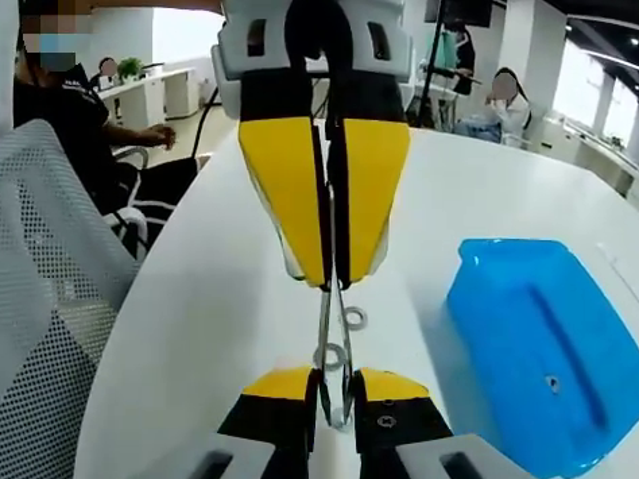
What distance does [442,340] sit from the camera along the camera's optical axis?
0.568 ft

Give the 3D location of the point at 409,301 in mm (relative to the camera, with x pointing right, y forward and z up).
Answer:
(66, 201, -46)

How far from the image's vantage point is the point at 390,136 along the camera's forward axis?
79 mm

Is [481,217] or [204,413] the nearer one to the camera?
[204,413]

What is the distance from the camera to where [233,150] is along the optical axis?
0.427 meters

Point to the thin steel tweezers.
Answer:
[332,356]

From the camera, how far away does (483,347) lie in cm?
14.6

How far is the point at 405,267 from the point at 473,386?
0.114 m

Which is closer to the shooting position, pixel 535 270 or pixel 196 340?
pixel 196 340

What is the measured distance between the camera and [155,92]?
256.3 centimetres

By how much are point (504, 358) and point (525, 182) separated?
445mm

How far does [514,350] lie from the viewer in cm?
11.7

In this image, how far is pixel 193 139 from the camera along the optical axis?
8.854ft

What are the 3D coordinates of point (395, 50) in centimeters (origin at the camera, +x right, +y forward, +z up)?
(2.7, 8.7, 7.1)

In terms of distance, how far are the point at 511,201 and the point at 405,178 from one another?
0.170 m

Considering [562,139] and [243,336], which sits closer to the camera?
[243,336]

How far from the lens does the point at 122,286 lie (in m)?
0.197

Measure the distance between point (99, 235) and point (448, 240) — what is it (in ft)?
1.043
